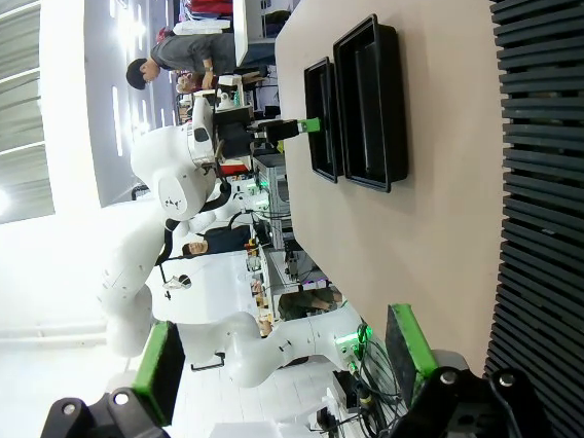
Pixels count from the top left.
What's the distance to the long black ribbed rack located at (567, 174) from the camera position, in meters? About 0.162m from the camera.
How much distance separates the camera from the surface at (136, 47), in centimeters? Maybe 590.6cm.
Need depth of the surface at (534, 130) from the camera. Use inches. 7.2in from the camera.
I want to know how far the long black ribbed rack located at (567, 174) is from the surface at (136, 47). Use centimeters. Approximately 719.1cm.
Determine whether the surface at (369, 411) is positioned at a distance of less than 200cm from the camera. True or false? True
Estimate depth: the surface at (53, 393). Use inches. Estimated at 131.2in.
